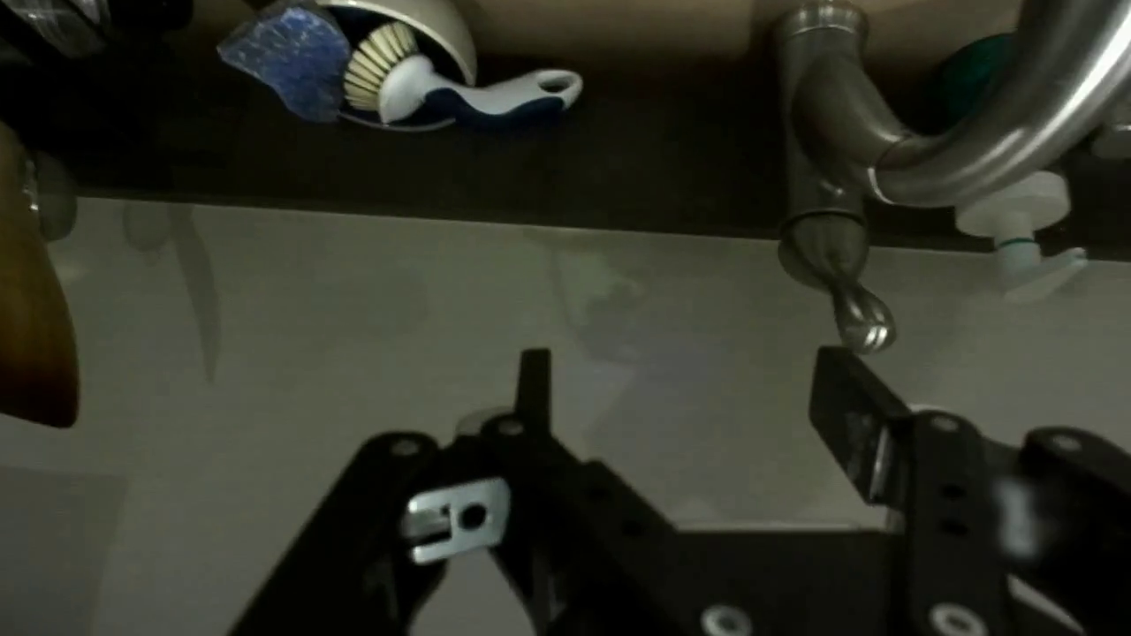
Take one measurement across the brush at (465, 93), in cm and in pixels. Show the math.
Real span ~ 12.8 cm
Endpoints: (350, 60), (546, 117)
Apparent span = sqrt((546 - 350)**2 + (117 - 60)**2) = 204 px
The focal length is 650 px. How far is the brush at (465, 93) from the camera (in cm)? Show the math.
Distance = focal length * real span / apparent span = 650 * 12.8 / 204 = 40.8 cm
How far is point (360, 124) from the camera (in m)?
0.493
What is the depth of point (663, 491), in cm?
45.3
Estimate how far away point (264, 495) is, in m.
0.457
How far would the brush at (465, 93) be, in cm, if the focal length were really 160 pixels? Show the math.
Distance = focal length * real span / apparent span = 160 * 12.8 / 204 = 10.0 cm
